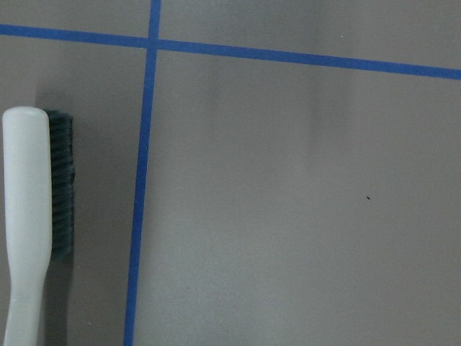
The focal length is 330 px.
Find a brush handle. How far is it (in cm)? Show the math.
Position in the image: (26, 127)
Endpoints: (6, 226), (51, 226)
Apparent size = 51 − 6 = 45 px
Real size ≈ 3.7 cm
Depth = focal length × real size ÷ apparent size = 330 × 3.7 ÷ 45 = 27.1 cm
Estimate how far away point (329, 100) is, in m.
0.34
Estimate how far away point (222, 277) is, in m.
0.35
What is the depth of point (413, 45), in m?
0.34
